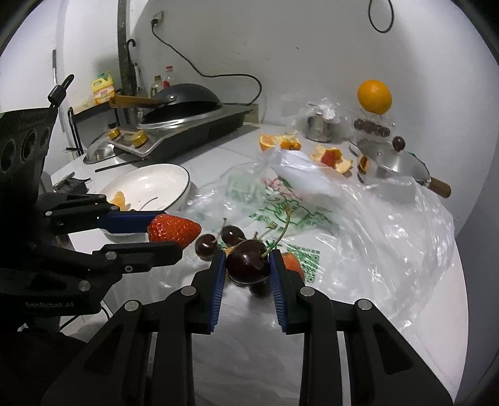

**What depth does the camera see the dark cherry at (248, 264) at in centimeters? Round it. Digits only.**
11

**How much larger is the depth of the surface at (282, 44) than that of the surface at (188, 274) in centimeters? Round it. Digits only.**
28

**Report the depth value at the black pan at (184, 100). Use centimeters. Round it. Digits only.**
52

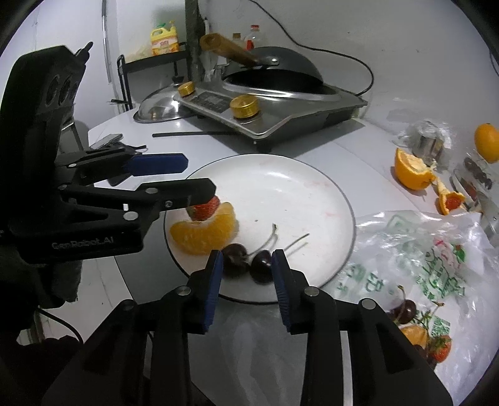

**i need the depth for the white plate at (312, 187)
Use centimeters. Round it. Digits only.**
22

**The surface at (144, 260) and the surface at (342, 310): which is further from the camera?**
surface at (144, 260)

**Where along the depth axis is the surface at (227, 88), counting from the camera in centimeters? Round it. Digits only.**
34

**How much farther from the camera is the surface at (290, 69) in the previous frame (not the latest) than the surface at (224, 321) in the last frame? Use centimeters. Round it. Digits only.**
39

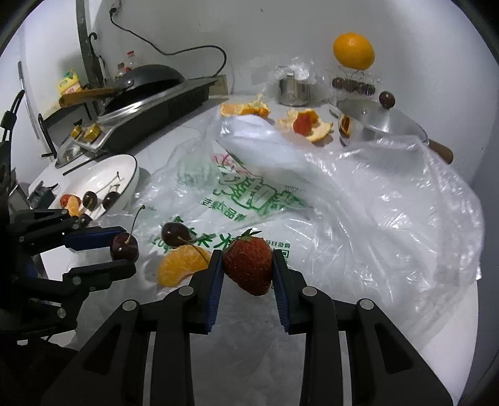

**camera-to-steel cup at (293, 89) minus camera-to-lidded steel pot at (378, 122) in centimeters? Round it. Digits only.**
19

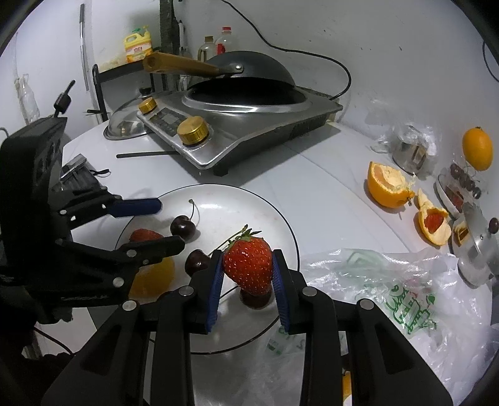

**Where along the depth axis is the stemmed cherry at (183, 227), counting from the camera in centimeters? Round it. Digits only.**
19

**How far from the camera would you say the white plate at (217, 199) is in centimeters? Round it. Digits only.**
23

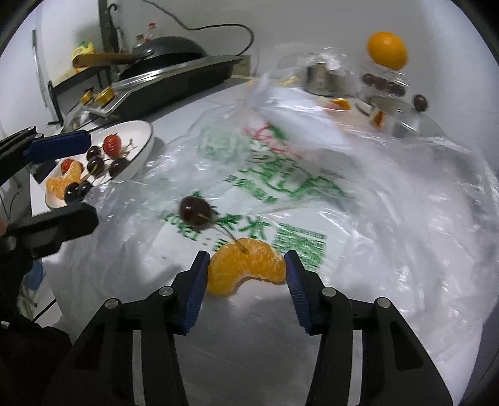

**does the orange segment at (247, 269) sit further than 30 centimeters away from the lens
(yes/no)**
no

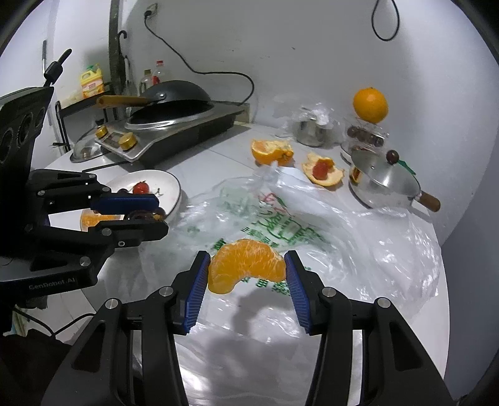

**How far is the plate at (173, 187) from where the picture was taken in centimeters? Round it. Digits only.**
31

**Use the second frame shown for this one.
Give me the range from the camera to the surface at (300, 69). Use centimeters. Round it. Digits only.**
37

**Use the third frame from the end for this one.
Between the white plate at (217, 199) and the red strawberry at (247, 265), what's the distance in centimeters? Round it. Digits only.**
14

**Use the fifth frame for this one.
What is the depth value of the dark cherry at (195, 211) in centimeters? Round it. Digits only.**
15

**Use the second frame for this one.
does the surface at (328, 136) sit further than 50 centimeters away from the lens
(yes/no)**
no

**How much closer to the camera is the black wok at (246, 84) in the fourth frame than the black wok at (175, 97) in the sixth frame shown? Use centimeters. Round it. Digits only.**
13

